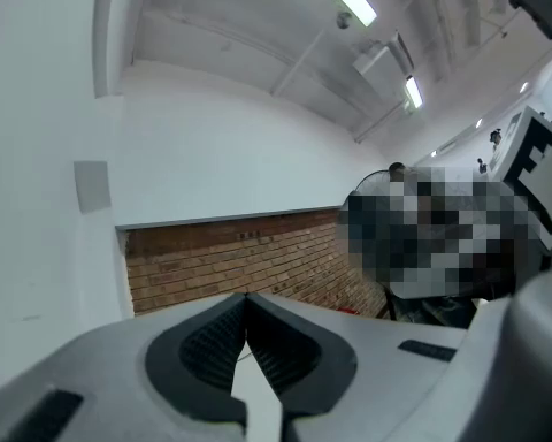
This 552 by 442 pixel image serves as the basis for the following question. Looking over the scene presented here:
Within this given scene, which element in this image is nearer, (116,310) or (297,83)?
(116,310)

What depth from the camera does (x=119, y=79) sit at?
2.345 ft

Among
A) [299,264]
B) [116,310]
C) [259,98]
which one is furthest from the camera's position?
[259,98]

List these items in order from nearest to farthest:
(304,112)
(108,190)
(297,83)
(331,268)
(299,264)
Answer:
(108,190) → (299,264) → (331,268) → (297,83) → (304,112)

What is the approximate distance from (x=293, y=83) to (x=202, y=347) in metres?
2.783

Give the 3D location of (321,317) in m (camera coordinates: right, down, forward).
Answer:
(0.023, 0.047, 0.080)

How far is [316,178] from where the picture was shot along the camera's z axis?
177.0cm

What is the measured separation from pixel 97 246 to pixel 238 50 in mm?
2143

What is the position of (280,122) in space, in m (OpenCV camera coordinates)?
(0.075, -1.113, 1.806)

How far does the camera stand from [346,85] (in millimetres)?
2346

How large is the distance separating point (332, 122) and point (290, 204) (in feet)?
8.555

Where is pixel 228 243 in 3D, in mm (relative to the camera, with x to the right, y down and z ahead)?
(-310, 151, 1103)

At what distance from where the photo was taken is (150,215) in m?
0.718

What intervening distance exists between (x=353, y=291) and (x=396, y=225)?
6.095 ft

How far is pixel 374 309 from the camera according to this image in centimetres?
186.8

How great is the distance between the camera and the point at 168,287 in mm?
791

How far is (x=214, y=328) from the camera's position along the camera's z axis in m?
0.074

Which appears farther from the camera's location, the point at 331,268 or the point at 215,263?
the point at 331,268

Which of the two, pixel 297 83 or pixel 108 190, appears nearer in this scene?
pixel 108 190

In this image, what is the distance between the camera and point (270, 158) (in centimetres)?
143.8

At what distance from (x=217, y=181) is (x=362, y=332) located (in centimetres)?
108.6

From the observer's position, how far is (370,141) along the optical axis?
14.007 feet

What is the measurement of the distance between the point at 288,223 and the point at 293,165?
1.867 ft
